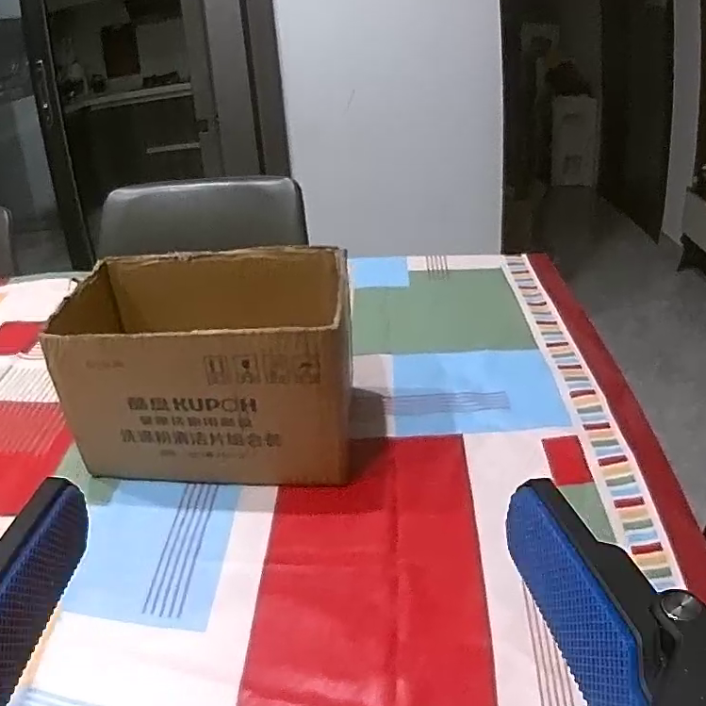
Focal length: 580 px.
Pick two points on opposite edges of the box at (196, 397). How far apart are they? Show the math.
Actual size ≈ 20.5 cm
Edge pixels: (194, 255), (198, 480)
Size in pixels = √((198 - 194)² + (480 - 255)²) = 225 px
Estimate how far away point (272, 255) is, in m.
0.52
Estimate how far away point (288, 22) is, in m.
1.39
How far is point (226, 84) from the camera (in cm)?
168.4
